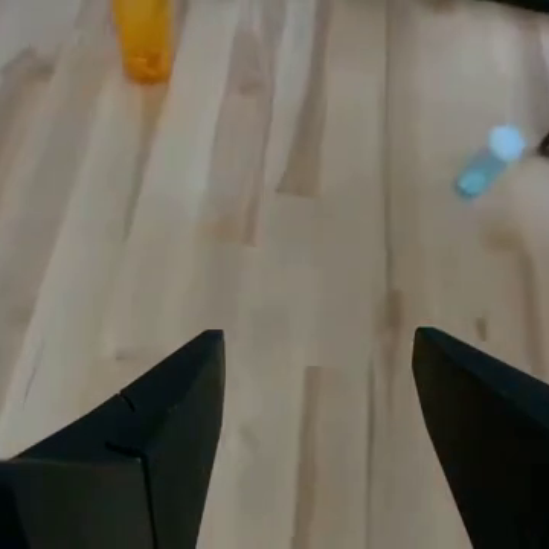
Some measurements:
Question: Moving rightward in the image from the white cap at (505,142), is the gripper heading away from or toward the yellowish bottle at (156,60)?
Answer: Away from

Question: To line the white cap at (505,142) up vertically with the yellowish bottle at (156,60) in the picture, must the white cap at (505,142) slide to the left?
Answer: Yes

